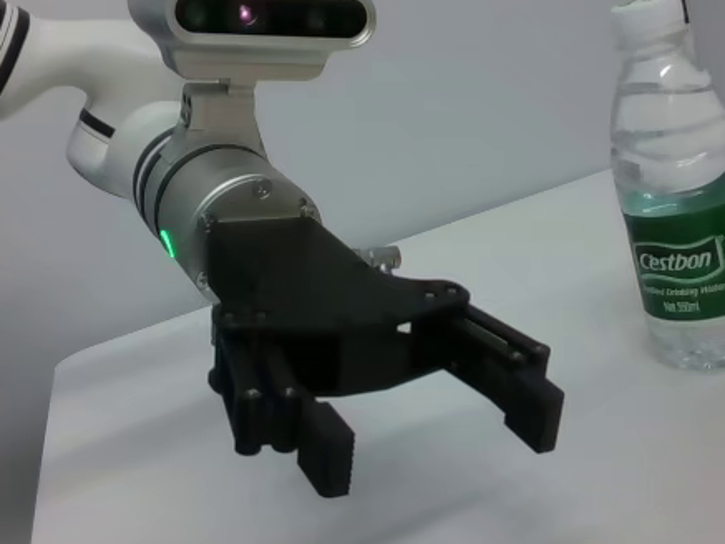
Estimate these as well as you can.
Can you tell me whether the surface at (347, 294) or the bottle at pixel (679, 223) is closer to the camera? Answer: the surface at (347, 294)
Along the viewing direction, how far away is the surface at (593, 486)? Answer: 42.0 cm
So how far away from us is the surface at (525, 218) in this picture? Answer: 83.8 cm
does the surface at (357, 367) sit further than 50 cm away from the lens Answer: no
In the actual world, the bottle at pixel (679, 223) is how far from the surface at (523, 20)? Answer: 46.7 cm
